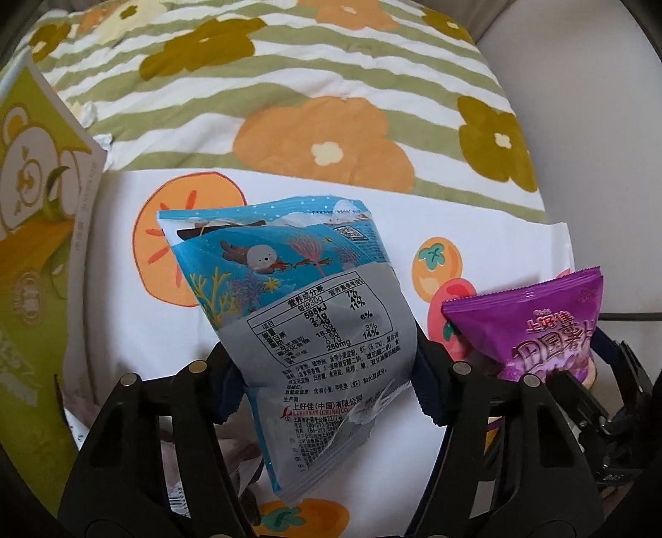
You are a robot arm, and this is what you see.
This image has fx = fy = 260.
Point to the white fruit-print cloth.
(x=488, y=231)
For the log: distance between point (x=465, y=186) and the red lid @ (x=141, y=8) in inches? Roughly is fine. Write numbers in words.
Not in the image.
